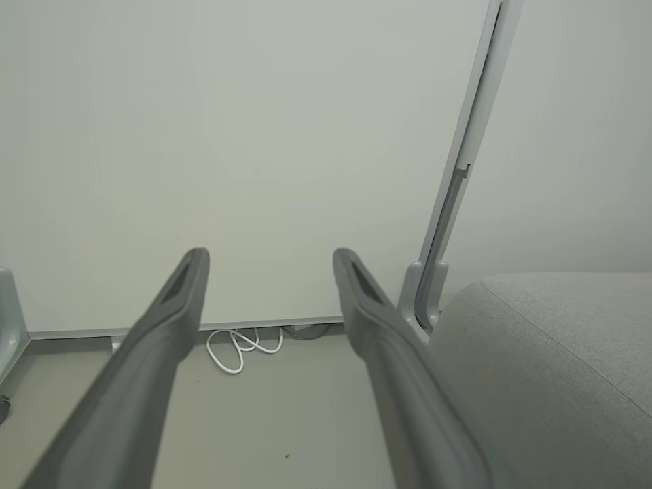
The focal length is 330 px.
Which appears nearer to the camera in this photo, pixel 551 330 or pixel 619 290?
pixel 551 330

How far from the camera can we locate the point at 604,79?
33.63 inches

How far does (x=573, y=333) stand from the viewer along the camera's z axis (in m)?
0.503

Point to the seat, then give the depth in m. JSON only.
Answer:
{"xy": [581, 367], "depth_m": 0.462}

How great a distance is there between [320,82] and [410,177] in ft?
1.005

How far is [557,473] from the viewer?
45.0 cm

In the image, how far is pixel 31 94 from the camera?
49.2 centimetres

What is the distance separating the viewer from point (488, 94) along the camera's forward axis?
77.8 centimetres

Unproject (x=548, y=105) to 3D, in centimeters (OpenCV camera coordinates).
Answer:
(53.0, -33.3, 83.9)

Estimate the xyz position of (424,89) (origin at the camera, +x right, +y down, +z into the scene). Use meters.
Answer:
(0.208, -0.331, 0.724)

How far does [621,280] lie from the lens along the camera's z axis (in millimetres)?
670

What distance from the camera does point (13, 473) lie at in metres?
0.477

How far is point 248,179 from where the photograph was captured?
0.680 metres

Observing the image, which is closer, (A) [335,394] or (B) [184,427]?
(B) [184,427]

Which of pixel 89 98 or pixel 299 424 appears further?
pixel 299 424

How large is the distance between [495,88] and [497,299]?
48.1 centimetres

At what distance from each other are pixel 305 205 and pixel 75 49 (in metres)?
0.515

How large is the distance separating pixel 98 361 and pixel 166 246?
33.3 centimetres
